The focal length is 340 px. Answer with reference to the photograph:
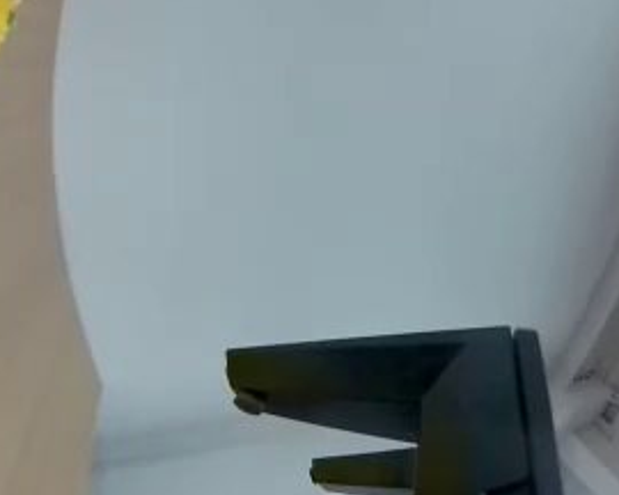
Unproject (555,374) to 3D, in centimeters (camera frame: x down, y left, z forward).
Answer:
(57.7, -115.0, 128.3)

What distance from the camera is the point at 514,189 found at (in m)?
0.907

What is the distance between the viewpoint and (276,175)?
2.592 feet

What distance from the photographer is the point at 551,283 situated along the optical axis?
108.1cm

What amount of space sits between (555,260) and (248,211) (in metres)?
1.017

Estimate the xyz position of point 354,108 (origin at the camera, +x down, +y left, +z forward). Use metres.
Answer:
(-0.296, -0.079, 0.767)

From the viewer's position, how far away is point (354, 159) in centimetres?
80.9

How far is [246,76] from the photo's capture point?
2.332 feet

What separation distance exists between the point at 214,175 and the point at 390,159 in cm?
37.7

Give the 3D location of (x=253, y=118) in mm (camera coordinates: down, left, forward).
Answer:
(-252, 117, 741)

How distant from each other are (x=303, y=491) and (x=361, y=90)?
3.363ft

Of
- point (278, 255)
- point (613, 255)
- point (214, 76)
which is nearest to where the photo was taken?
point (214, 76)

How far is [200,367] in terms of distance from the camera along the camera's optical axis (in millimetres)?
908

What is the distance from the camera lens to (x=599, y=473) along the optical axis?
0.975 meters

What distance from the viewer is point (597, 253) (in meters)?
1.077

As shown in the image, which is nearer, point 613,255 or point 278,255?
point 278,255

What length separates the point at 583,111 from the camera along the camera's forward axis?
84.1cm

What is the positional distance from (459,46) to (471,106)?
0.470 ft

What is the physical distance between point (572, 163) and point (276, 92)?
0.871 m

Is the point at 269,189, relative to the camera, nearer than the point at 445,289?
Yes

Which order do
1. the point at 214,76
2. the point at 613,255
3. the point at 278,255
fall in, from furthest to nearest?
the point at 613,255 > the point at 278,255 > the point at 214,76

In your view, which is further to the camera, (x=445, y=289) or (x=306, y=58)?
(x=445, y=289)

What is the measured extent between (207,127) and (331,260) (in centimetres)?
39.4
